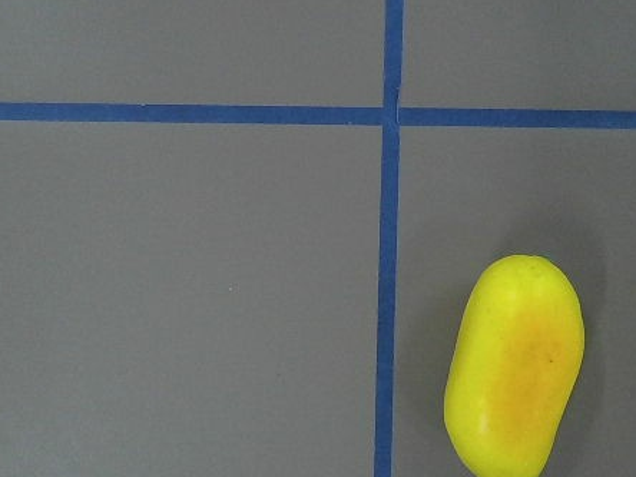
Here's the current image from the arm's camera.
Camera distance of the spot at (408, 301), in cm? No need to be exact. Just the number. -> 37
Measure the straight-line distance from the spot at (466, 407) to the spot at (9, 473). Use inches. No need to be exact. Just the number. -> 10
